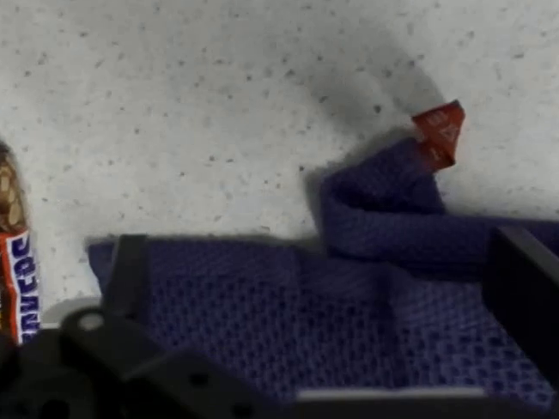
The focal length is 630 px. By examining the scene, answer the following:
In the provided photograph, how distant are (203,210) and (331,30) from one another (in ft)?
0.25

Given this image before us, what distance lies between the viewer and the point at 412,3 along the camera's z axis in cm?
19.0

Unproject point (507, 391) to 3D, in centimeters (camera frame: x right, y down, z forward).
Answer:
(6.6, 5.3, 19.8)

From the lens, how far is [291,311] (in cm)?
22.9

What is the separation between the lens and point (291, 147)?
0.21m

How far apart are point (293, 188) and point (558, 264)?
96 millimetres

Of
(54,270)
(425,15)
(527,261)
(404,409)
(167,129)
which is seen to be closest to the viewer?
(404,409)

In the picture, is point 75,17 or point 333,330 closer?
point 75,17

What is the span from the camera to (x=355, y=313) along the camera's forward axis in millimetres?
218

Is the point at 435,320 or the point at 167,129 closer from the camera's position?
the point at 435,320

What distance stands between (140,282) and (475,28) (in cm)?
12.8

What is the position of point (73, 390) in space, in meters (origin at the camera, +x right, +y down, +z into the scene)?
(-0.034, 0.030, 0.102)

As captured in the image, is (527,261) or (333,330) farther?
(333,330)

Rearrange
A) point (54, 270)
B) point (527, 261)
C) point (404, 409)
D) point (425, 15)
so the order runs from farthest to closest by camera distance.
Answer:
point (54, 270) → point (425, 15) → point (527, 261) → point (404, 409)

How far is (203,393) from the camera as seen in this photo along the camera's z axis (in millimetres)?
87

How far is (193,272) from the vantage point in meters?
0.23

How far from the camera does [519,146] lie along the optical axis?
208 mm

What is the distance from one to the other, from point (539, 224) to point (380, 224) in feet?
0.18

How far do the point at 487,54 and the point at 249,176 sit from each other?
84 mm

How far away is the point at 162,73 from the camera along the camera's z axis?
20.4 centimetres

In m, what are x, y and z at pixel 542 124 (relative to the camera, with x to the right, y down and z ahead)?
(0.080, -0.027, 0.204)

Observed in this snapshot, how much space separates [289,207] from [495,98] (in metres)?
0.07

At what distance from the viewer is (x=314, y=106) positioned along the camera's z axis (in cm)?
20.6
